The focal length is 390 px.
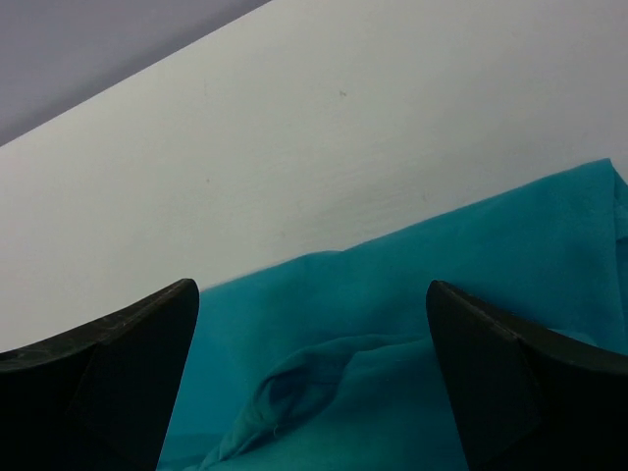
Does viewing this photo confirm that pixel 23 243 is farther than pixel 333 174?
Yes

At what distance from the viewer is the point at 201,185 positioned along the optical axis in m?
0.251

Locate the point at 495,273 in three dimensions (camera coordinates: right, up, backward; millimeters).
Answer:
(81, -17, -170)

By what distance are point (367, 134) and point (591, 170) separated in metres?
0.106

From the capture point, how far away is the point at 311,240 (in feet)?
0.697

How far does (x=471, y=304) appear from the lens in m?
0.109

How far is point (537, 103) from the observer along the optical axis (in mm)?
183

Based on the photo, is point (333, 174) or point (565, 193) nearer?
point (565, 193)

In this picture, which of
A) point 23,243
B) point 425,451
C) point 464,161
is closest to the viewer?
point 425,451

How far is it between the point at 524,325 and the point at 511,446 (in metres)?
0.028

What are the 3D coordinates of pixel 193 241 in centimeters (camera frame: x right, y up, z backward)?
(-7.4, -0.5, -24.4)

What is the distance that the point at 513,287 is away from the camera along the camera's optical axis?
0.542 ft

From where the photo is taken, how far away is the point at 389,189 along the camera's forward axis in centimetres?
20.2

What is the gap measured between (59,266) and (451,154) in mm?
284

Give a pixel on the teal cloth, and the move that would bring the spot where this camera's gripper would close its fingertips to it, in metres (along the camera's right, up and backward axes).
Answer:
(324, 377), offset (0.009, -0.046, -0.025)

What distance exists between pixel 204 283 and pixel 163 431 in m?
0.122

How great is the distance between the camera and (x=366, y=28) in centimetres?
22.9

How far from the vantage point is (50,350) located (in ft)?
0.259
